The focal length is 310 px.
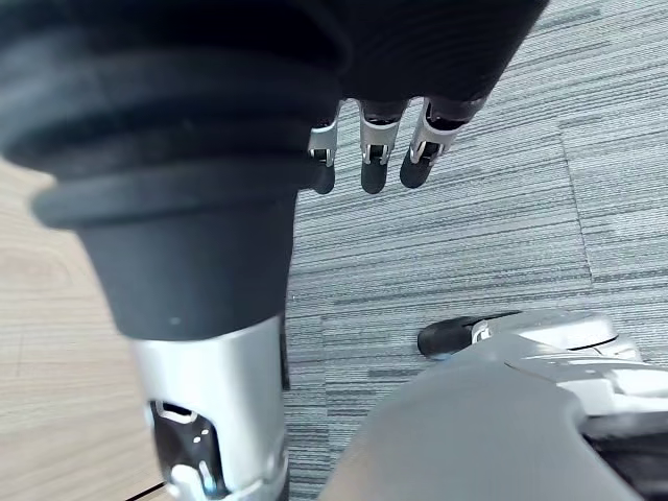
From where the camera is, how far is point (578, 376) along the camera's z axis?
11.5 cm

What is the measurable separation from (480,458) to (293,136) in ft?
0.266

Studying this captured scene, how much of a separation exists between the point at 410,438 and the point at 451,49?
0.094 meters

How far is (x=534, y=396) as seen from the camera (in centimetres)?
9.4

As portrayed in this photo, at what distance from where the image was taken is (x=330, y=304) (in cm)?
66.3

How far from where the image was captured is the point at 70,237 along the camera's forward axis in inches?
12.54

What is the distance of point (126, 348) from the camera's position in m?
0.359

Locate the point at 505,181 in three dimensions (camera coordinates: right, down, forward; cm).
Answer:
(33.6, -15.2, 58.2)

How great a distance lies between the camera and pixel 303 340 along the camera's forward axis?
0.671 m

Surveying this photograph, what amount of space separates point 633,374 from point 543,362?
3.3 cm

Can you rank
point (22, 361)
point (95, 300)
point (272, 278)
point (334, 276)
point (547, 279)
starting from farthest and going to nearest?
point (334, 276)
point (547, 279)
point (95, 300)
point (22, 361)
point (272, 278)

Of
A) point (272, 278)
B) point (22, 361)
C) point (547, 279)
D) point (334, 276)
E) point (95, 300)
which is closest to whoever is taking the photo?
point (272, 278)

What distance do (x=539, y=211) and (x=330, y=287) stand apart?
410 millimetres

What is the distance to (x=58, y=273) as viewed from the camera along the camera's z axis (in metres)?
0.304

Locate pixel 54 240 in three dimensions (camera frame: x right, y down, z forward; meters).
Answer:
(-0.263, -0.022, 0.305)

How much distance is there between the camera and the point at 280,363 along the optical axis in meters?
0.066

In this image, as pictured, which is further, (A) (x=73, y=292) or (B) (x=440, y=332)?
(B) (x=440, y=332)

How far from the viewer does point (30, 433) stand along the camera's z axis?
266mm

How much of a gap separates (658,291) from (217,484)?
0.678m

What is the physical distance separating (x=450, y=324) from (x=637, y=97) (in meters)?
0.513

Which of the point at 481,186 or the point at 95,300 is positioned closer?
the point at 95,300

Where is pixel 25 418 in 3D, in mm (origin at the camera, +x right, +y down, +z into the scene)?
(-257, 133, 265)
